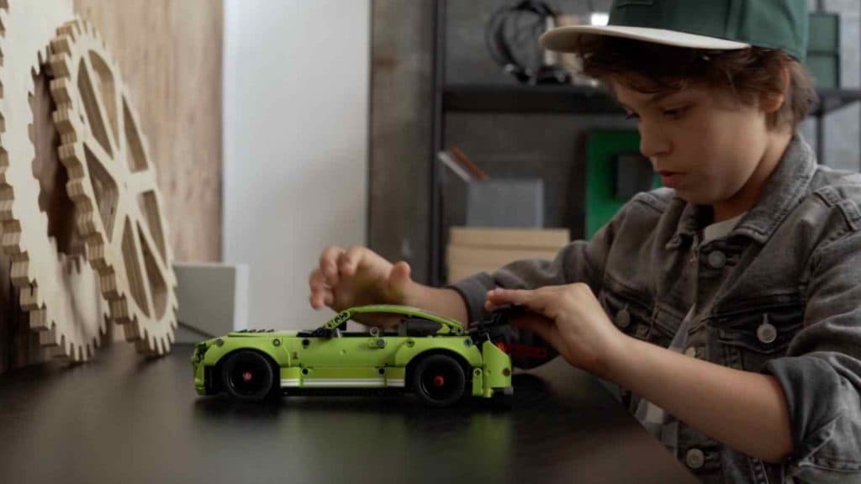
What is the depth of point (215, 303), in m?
1.353
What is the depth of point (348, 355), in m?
0.812
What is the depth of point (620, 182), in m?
2.801
